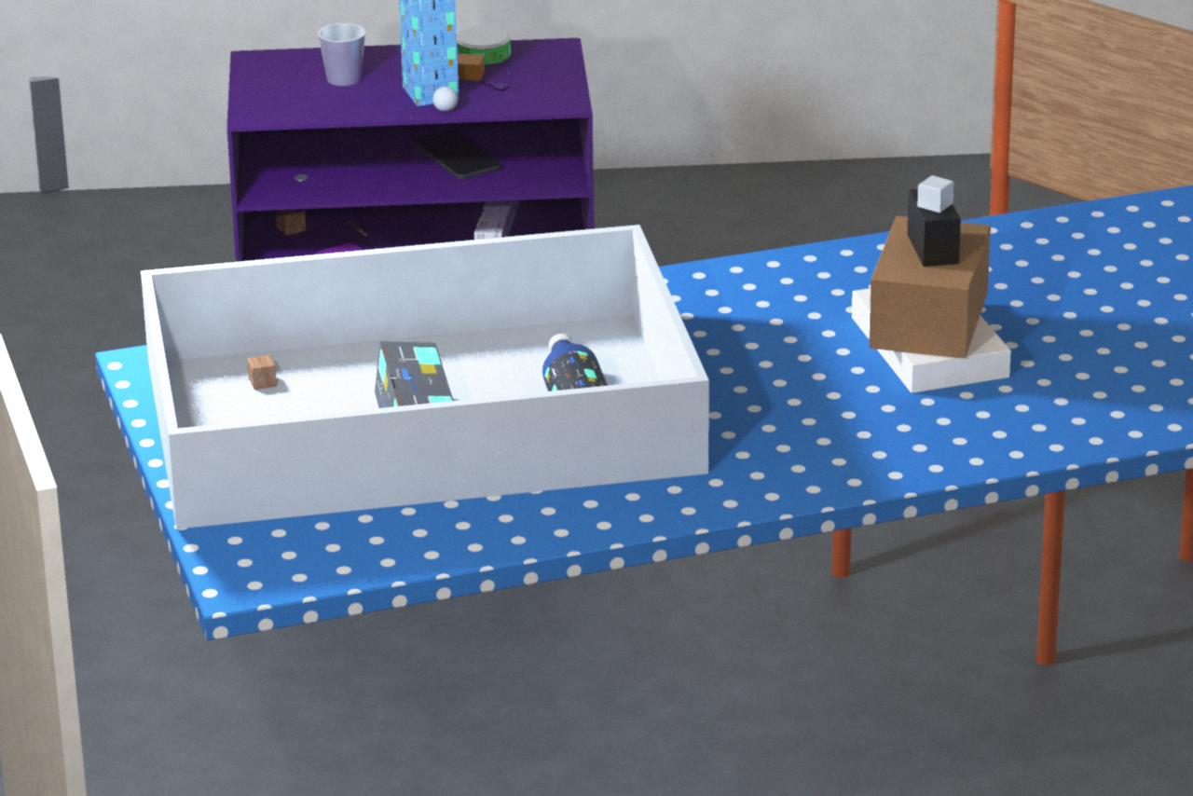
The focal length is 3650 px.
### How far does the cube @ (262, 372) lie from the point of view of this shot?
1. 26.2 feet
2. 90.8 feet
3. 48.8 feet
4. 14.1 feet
4. 14.1 feet

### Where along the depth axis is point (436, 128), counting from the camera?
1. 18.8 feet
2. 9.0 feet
1. 18.8 feet

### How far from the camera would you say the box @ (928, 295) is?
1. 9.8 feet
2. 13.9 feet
2. 13.9 feet

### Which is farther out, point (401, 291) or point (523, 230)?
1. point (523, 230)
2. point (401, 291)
1. point (523, 230)

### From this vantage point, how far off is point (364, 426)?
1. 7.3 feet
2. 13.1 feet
2. 13.1 feet

